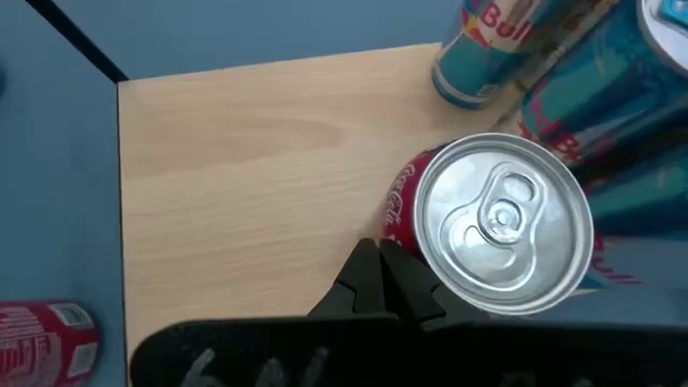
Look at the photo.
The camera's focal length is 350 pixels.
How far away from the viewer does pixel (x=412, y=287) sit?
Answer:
Approximately 7.3 cm
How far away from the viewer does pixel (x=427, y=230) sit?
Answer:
Approximately 9.7 cm
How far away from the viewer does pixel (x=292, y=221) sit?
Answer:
Approximately 21.6 cm
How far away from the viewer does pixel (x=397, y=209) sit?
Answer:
Approximately 10.7 cm
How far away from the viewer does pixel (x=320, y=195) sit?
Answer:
Approximately 22.2 cm
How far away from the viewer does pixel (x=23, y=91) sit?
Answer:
Approximately 27.8 cm
